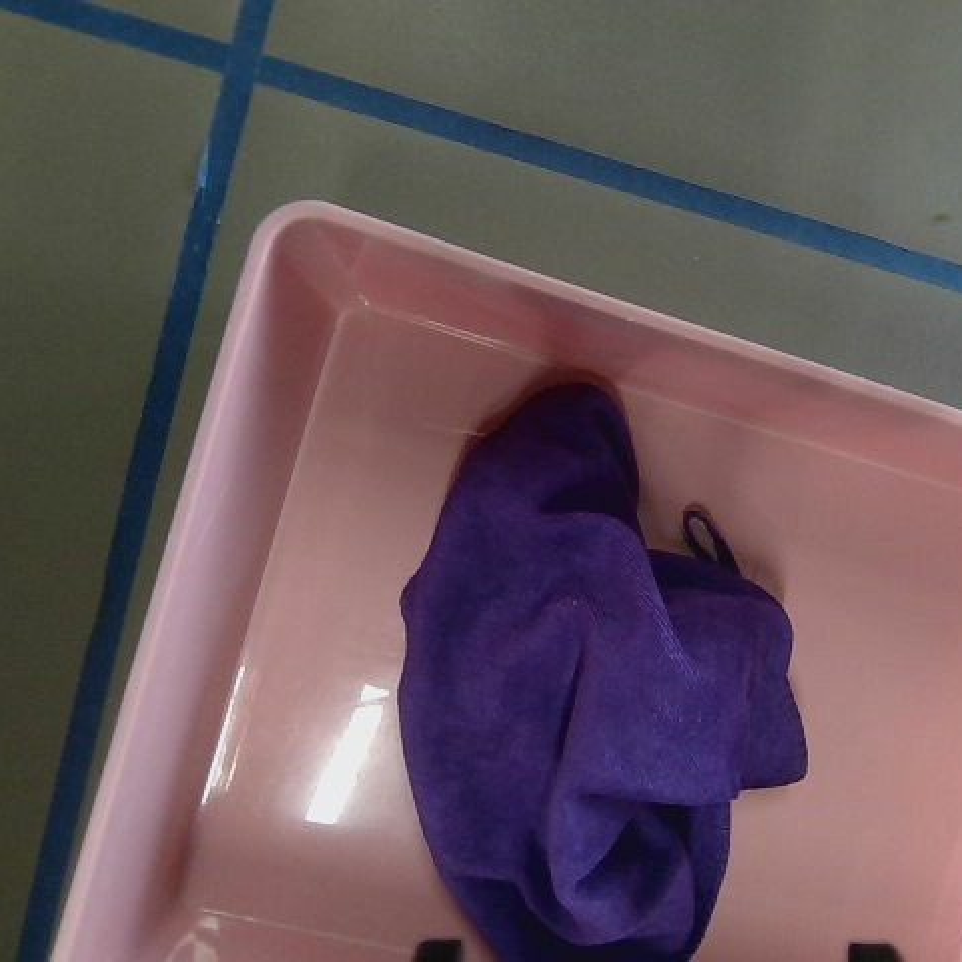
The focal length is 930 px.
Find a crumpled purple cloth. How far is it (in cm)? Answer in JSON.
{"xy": [596, 740], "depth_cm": 27.2}
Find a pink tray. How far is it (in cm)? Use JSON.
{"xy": [295, 582], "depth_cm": 32.6}
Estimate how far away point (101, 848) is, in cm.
22.4
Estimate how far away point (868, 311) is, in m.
0.35
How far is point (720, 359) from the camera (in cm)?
25.7
